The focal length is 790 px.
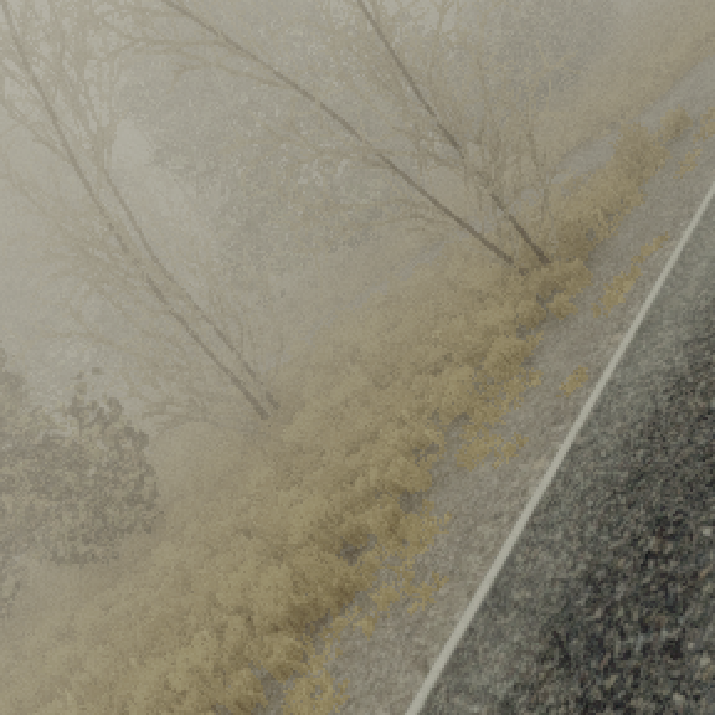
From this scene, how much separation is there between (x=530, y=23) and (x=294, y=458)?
20065mm

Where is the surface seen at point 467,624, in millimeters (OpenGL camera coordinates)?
(915, -2018, -6690)

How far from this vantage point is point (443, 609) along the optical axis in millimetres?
7412

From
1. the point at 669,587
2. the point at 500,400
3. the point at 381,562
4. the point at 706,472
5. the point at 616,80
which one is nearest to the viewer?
the point at 669,587

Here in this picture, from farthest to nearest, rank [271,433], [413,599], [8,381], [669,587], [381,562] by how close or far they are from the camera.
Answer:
[8,381], [271,433], [381,562], [413,599], [669,587]

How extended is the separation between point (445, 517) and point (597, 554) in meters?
2.67

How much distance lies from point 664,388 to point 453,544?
8.46ft

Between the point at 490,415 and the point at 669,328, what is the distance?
253cm

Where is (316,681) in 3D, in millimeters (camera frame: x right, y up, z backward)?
(-297, -2807, -7954)

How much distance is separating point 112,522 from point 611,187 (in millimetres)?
11040

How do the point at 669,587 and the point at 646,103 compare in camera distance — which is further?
the point at 646,103

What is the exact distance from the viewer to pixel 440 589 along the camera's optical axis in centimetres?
771

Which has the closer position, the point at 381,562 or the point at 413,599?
the point at 413,599

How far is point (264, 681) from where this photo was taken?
8.81 meters

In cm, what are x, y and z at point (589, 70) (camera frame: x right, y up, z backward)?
(877, 1079, -2776)

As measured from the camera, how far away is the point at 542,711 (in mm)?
5291

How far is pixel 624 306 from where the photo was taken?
966 centimetres

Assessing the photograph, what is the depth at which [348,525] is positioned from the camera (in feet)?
32.0

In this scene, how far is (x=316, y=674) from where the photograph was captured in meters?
8.11

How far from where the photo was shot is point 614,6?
3125 centimetres

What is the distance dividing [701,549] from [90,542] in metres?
13.4

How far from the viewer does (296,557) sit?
31.6ft

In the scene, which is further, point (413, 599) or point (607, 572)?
point (413, 599)
